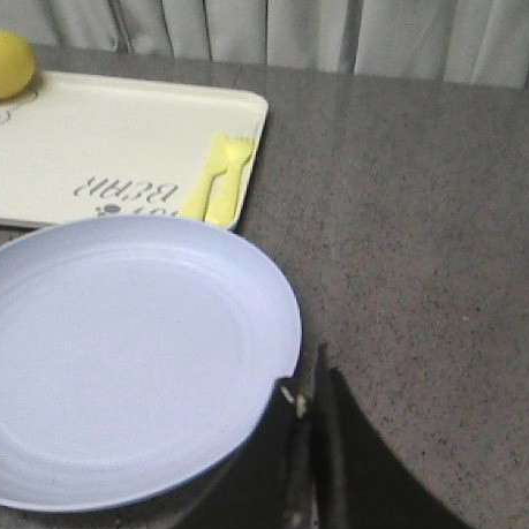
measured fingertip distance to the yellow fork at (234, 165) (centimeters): 42.9
